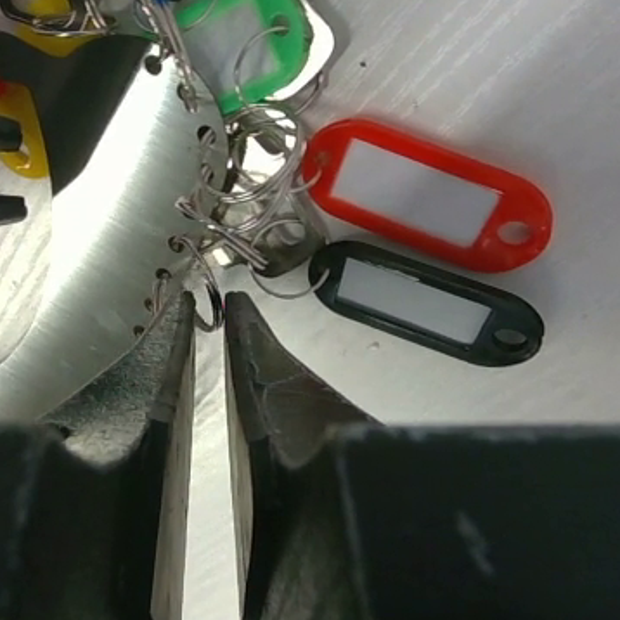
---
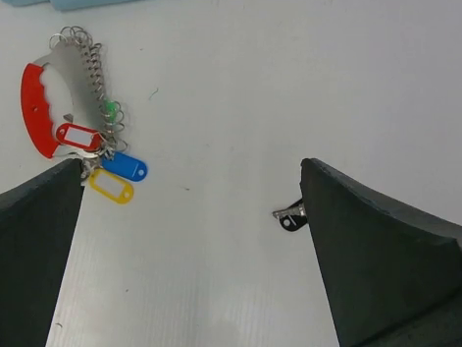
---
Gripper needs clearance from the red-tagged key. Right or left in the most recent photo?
right
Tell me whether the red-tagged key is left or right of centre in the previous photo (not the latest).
right
